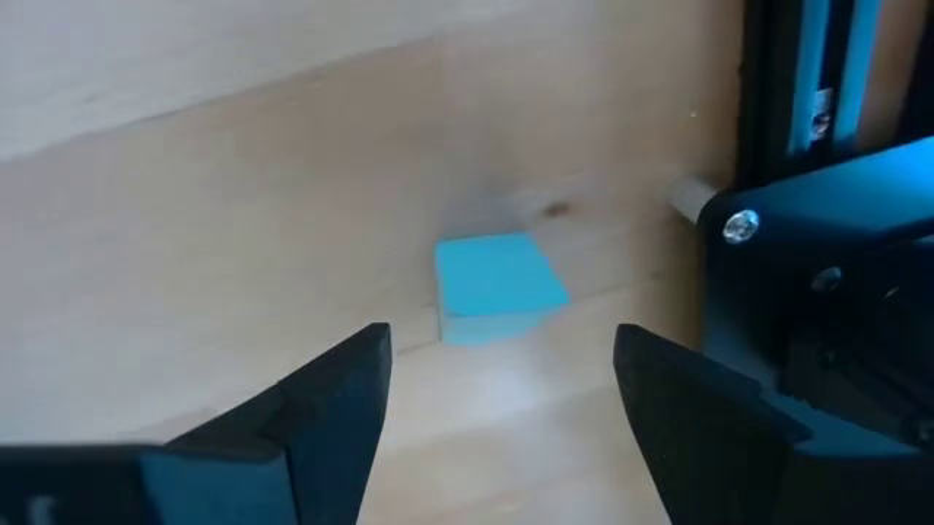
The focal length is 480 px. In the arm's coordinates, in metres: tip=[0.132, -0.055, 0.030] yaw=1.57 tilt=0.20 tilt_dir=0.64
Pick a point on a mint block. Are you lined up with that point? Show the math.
Mint block: at (495, 288)
Spot straight below the gripper: (493, 281)
Gap right in the picture ≈ 0.000 m
Gap up in the picture ≈ 0.000 m
Picture right, in the arm's axes = (cos(yaw), sin(yaw)) = (cos(1.57), sin(1.57)) = (0.001, 1.000)
Picture up, in the arm's axes = (-sin(yaw), cos(yaw)) = (-1.000, 0.001)
Move = gap right × picture right + gap up × picture up = 0.000 × (0.001, 1.000) + 0.000 × (-1.000, 0.001) = (0.000, 0.000) m
Target = tip + move = (0.132, -0.055) + (0.000, 0.000) = (0.132, -0.055) m
Distance to move = √(0.000² + 0.000²) = 0.000 m
Lined up (within 0.02 m)? 0.000 < 0.02, so yes
